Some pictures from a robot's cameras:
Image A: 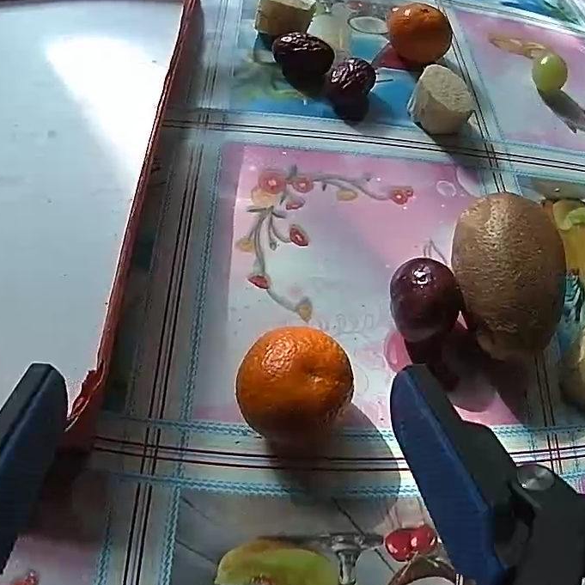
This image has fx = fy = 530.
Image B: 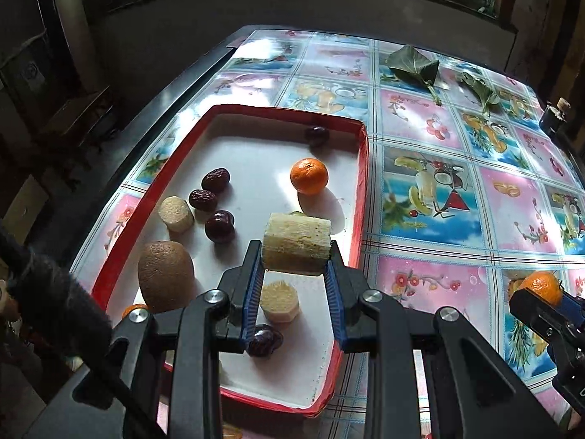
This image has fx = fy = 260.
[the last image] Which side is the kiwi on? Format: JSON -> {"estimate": "left"}
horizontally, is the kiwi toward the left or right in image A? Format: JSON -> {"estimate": "right"}
